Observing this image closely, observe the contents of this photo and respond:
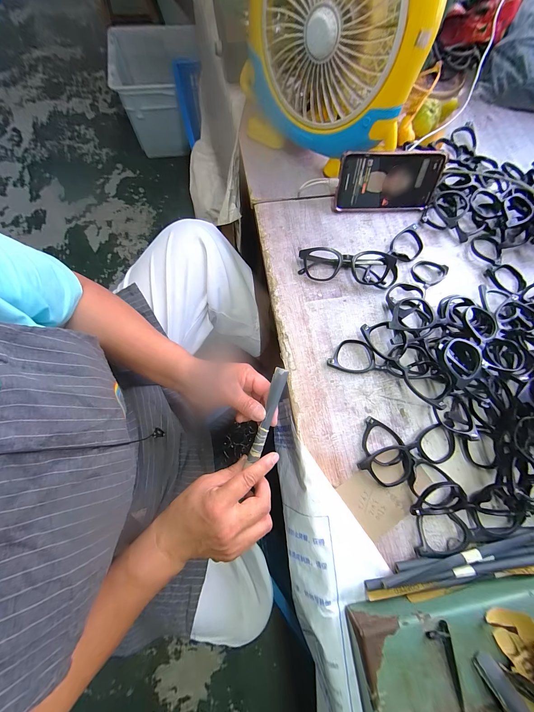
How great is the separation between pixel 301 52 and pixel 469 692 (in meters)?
0.740

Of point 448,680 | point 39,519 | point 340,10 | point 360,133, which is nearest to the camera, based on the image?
point 39,519

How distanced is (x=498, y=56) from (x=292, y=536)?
97.3 centimetres

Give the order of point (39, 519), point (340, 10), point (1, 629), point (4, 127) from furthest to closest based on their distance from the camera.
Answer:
point (4, 127)
point (340, 10)
point (39, 519)
point (1, 629)

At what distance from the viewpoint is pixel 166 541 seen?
0.817 ft

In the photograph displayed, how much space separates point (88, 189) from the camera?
4.248 ft

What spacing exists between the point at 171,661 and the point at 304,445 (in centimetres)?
108.2

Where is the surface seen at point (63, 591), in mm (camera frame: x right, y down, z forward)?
(-139, 161, 173)

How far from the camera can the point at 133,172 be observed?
4.339ft

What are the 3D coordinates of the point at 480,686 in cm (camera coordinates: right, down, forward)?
(20.4, 31.5, 24.2)

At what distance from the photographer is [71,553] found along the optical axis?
0.184 m

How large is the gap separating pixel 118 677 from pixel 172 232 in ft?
4.393

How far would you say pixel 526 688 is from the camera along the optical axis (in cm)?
23.5

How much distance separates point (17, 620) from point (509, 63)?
1042mm

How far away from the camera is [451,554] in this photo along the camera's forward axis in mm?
291

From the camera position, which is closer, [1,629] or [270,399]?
[1,629]

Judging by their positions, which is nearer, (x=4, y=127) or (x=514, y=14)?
(x=514, y=14)

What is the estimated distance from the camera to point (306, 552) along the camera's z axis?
1.025ft

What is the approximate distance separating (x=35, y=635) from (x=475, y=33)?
1097 millimetres

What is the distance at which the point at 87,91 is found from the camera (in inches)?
57.90

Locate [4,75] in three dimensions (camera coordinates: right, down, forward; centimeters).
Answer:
(-149.1, -159.6, 144.4)

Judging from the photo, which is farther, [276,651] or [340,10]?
[276,651]

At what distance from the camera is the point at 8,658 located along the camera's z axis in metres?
0.146
